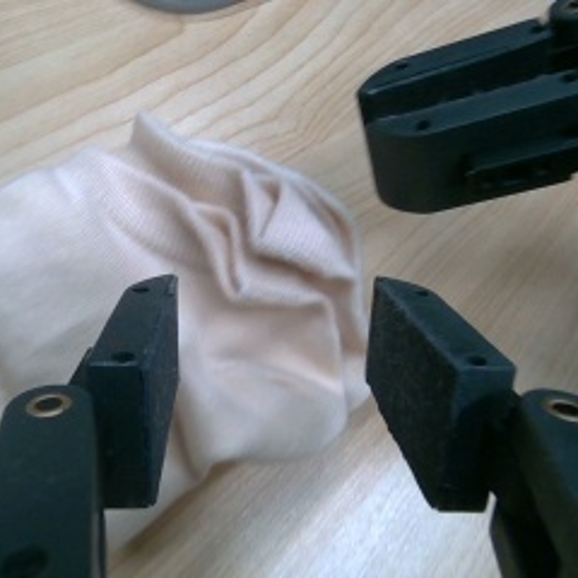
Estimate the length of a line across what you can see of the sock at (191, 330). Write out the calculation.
Actual span: about 8.2 cm
Opposite edges: (101, 149), (255, 460)
Span in pixels = sqrt((255 - 101)^2 + (460 - 149)^2) = 347 px
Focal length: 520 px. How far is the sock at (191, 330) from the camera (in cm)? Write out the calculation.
Depth = focal length * actual span / span in pixels = 520 * 8.2 / 347 = 12.3 cm
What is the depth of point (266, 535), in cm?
12.8
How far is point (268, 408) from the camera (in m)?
0.12
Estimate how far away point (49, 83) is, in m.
0.18
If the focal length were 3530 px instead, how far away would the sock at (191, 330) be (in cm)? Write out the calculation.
Depth = focal length * actual span / span in pixels = 3530 * 8.2 / 347 = 83.4 cm
